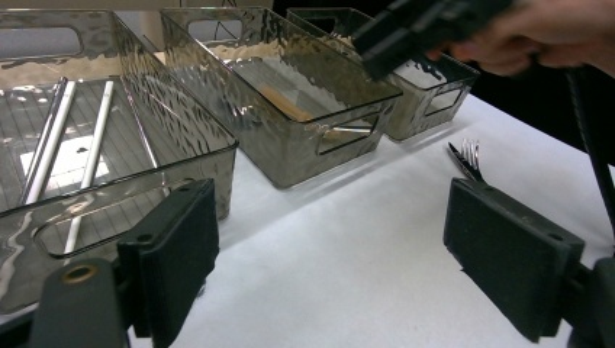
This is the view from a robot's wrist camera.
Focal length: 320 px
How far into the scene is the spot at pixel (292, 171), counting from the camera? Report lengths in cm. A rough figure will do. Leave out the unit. 28
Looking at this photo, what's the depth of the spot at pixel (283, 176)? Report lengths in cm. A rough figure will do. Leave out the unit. 28
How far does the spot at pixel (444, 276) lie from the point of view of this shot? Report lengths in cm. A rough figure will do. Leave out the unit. 26
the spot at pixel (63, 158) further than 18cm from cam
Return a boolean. true
